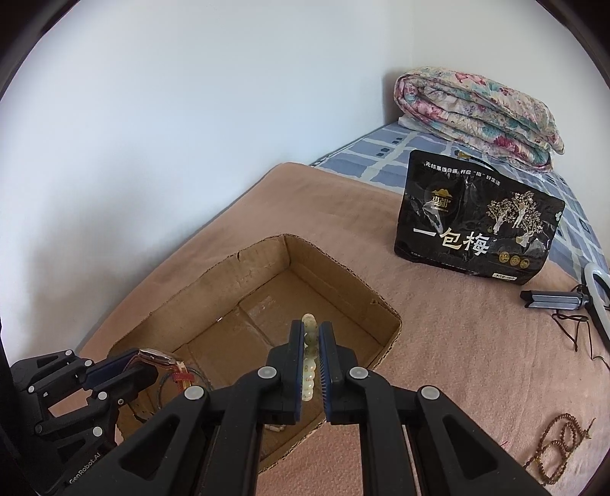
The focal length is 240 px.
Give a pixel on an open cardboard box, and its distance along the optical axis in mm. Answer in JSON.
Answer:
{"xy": [343, 282], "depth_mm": 227}

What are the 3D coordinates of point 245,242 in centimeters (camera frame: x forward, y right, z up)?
(35.0, -9.3, 3.4)

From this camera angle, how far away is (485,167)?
189 mm

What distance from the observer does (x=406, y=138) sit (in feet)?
2.306

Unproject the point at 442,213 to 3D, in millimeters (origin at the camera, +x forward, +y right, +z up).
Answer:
(244, 162, 61)

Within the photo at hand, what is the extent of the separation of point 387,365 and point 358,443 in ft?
0.276

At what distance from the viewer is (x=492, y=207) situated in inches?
8.30

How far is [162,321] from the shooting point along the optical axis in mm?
208

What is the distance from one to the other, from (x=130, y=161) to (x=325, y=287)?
12.51 inches

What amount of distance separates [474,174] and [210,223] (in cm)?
40.5

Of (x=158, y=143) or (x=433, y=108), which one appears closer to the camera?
(x=158, y=143)

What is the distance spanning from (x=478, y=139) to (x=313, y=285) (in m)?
0.905

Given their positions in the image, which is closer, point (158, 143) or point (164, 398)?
point (164, 398)

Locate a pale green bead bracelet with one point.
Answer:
(309, 366)

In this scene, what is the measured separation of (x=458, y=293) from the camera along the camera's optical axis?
0.259 m

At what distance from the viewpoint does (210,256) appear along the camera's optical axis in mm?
337

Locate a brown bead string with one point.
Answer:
(557, 446)

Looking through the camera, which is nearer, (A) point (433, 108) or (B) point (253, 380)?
(B) point (253, 380)

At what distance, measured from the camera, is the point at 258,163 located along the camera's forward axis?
1.448ft

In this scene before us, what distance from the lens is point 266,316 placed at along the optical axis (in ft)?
0.832

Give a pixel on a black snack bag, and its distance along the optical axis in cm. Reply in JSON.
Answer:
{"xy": [477, 229], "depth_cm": 23.5}

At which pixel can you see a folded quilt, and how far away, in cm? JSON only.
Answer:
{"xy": [477, 111], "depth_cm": 56.0}
